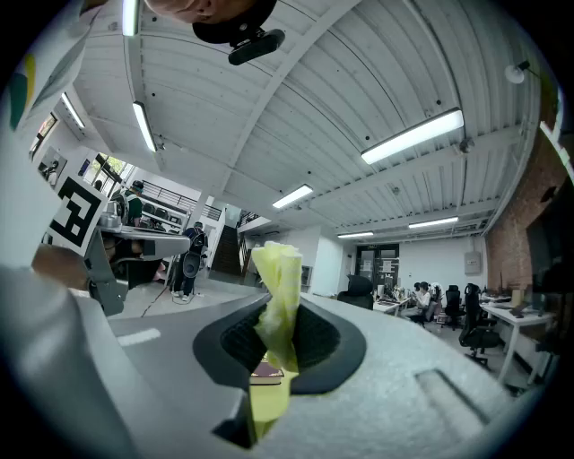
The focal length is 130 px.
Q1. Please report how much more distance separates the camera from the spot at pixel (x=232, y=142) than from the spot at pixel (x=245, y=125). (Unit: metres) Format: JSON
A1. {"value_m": 0.42}

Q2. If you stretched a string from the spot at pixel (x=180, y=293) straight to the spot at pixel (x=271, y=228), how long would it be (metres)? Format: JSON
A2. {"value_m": 4.00}

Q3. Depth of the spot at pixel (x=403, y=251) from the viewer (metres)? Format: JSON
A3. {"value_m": 3.65}

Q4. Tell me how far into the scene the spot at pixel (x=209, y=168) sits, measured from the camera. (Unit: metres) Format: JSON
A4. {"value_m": 2.63}

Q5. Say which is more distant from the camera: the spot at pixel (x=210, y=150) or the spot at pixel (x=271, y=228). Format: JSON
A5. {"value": "spot at pixel (x=271, y=228)"}

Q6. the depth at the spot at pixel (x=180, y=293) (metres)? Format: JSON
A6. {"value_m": 2.10}

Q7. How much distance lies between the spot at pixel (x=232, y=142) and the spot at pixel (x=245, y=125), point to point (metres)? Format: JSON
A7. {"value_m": 0.53}

